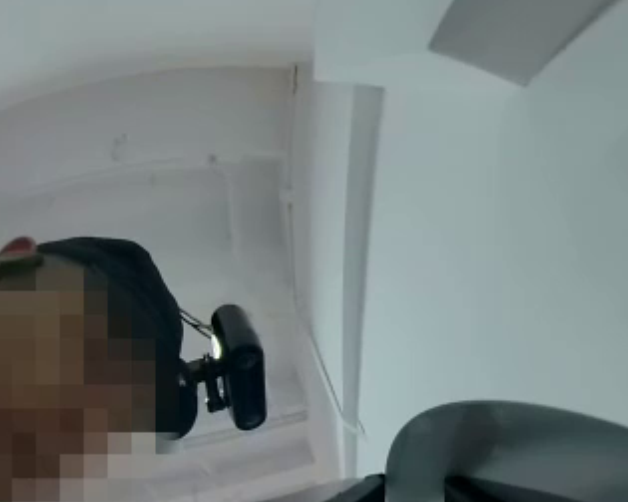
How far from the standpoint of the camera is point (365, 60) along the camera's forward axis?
0.391m

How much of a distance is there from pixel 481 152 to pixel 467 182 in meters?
0.050

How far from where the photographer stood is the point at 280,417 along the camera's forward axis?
2536 mm

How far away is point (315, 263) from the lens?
4.245ft

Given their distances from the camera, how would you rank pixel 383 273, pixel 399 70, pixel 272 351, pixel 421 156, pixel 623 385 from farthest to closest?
1. pixel 272 351
2. pixel 383 273
3. pixel 421 156
4. pixel 399 70
5. pixel 623 385

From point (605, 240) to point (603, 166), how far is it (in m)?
0.071

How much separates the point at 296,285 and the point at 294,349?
65.1 cm

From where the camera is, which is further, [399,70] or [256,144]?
[256,144]

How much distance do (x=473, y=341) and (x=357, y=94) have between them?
0.592m

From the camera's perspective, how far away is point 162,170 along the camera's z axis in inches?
62.90

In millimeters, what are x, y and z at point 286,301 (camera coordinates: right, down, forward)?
(-185, 319, 1982)

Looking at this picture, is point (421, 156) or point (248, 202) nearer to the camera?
point (421, 156)

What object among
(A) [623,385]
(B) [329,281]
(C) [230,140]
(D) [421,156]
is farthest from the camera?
(C) [230,140]

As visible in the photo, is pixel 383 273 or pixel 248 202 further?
pixel 248 202

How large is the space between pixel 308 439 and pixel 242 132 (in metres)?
2.879

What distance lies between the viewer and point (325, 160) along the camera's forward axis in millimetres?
972

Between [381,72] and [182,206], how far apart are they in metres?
1.465

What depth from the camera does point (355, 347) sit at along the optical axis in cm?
96.8

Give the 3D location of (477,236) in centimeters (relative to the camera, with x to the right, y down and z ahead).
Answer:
(22.3, -3.0, 38.5)

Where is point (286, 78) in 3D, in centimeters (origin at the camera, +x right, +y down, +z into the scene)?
(-16.3, -80.7, 144.4)

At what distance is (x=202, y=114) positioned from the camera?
4.760 feet

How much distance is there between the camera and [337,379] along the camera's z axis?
1.108 meters

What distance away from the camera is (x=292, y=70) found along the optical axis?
4.509 ft
